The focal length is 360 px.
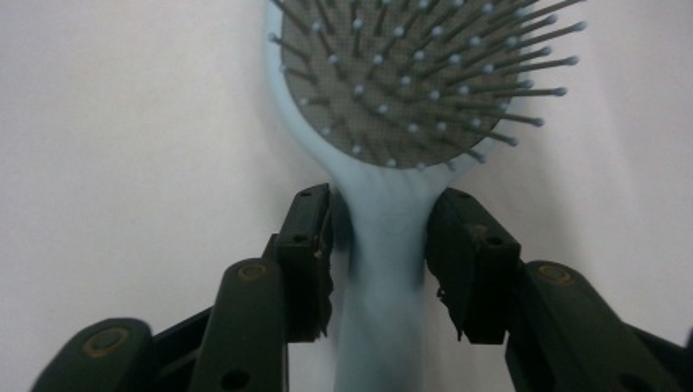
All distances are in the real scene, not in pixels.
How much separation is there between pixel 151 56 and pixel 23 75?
0.035m

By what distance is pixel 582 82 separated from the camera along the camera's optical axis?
0.114m

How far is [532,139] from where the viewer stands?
4.48 inches

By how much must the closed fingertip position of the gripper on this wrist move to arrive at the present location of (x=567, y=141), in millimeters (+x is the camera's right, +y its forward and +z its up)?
(63, 3, 24)

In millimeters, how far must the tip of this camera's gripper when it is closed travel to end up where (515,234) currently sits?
47

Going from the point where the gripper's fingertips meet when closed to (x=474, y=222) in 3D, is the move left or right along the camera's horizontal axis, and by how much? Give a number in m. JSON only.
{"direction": "right", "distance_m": 0.018}

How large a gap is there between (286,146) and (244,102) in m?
0.018

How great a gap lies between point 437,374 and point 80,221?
12.1cm

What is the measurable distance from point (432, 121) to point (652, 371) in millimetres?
53

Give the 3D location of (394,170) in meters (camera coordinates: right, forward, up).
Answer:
(0.011, 0.079, 0.006)

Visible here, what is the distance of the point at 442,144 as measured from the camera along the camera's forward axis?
7.8 centimetres

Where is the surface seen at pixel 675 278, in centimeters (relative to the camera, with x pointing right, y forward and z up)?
(11.3, 12.1, -2.9)

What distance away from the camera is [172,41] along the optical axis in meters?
0.103

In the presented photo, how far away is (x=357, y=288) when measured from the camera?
0.086m

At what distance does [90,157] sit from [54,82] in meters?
0.023

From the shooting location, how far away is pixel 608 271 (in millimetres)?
119

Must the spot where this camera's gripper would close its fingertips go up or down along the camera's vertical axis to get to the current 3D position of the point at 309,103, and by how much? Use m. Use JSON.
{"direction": "up", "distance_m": 0.026}

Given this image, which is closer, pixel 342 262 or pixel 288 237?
pixel 288 237

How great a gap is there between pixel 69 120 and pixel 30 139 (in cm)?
1.2

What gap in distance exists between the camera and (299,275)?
6.8cm

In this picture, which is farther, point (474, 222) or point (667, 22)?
point (667, 22)

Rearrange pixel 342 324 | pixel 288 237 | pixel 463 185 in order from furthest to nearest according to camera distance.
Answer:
pixel 463 185
pixel 342 324
pixel 288 237

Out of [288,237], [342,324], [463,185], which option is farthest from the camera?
[463,185]

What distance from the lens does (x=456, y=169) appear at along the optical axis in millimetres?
81

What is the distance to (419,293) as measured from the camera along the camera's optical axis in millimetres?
85

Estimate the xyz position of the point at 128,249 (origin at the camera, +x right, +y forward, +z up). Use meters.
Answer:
(-0.065, 0.106, -0.016)
